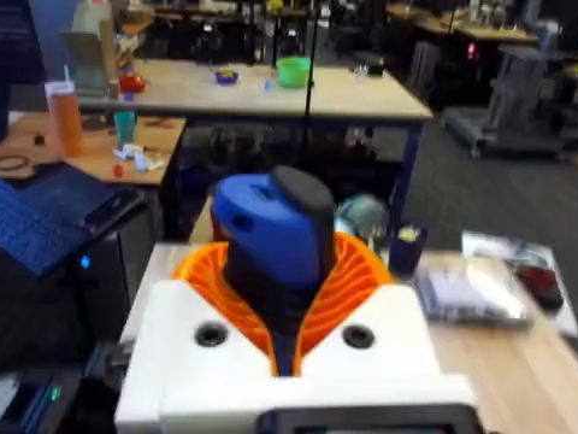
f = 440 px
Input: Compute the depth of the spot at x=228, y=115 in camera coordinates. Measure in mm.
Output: About 1947mm
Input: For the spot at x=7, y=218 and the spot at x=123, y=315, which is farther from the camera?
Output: The spot at x=123, y=315
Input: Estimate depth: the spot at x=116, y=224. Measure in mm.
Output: About 962mm
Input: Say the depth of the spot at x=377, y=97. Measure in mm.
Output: About 2330mm
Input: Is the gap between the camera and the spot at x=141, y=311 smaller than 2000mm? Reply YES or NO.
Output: YES
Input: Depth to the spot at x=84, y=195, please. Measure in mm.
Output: About 1017mm
